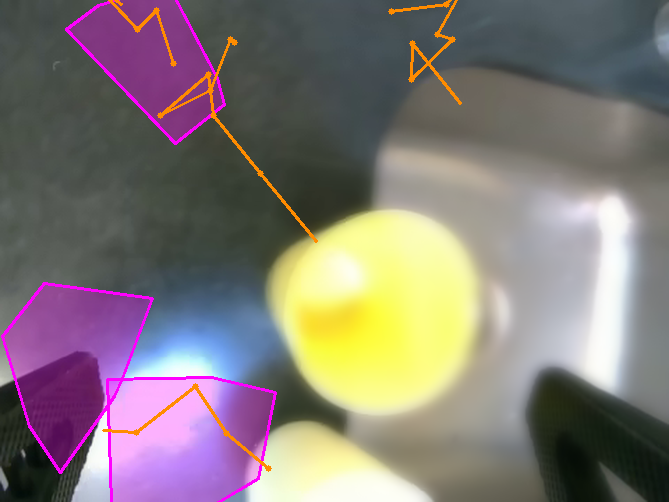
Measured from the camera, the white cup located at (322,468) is 19 cm away.
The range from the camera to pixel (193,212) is 22 cm.
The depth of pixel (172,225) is 22 cm.
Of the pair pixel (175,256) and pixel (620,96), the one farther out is pixel (620,96).
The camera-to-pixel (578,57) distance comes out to 33 cm.
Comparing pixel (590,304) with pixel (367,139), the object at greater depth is pixel (590,304).
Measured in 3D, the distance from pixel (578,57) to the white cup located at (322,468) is 32 cm.
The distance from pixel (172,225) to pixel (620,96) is 33 cm.
